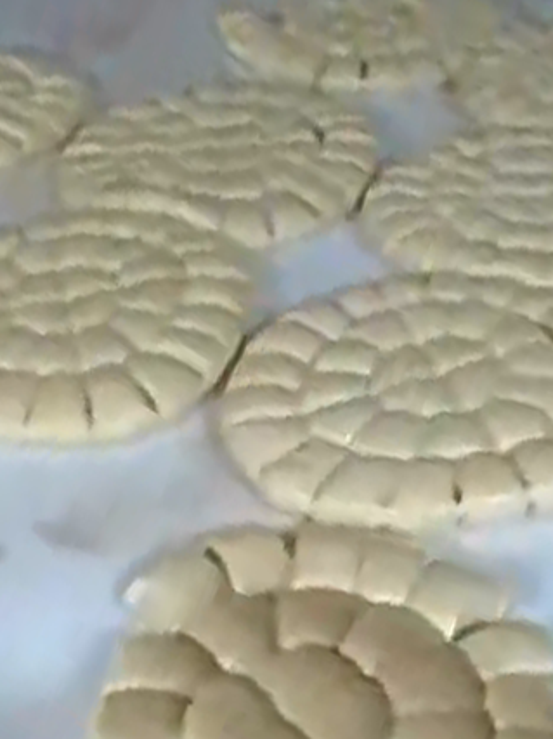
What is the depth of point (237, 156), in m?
1.177
